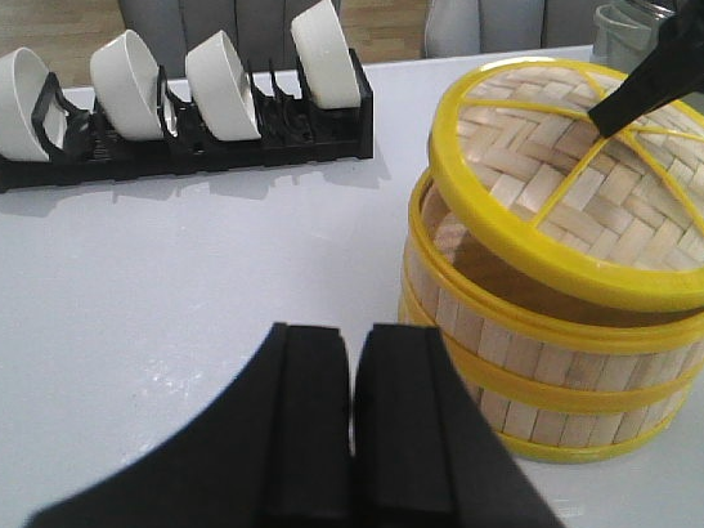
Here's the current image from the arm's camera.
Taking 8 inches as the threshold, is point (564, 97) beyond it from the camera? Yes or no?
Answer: yes
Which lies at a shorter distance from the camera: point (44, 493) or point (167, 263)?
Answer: point (44, 493)
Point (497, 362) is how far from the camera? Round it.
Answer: around 16 inches
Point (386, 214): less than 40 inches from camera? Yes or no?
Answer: yes
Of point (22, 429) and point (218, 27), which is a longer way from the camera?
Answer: point (218, 27)
